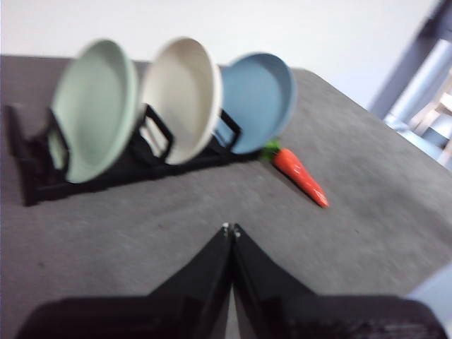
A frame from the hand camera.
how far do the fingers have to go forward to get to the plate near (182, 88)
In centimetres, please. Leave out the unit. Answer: 42.7
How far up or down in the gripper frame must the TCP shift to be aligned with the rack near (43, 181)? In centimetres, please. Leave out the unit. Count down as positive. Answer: 9.1
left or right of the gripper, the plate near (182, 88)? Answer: left
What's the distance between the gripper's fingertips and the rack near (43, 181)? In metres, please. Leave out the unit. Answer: 0.381
